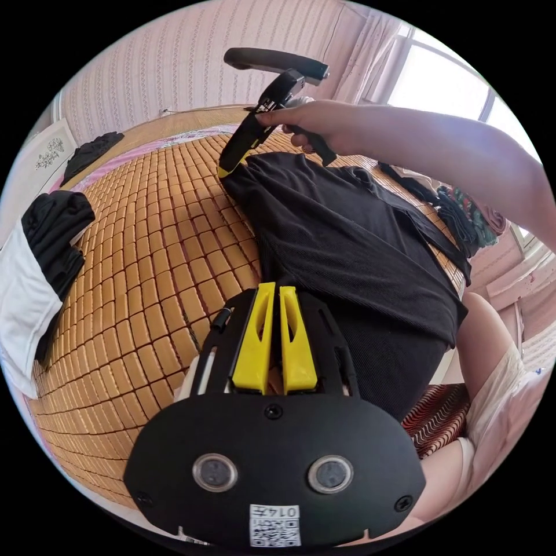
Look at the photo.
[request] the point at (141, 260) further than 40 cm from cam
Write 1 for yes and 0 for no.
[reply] 0
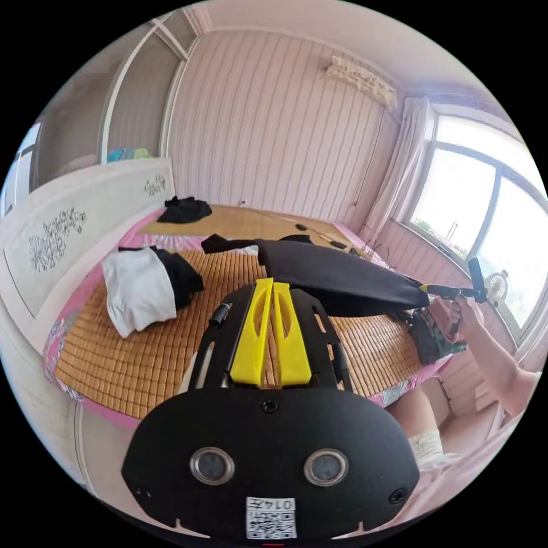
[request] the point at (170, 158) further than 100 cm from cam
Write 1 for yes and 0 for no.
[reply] 1
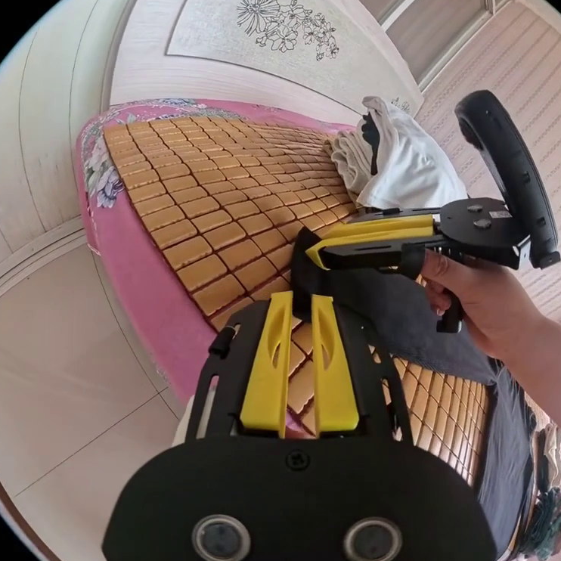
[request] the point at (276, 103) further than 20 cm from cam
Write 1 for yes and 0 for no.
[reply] 1
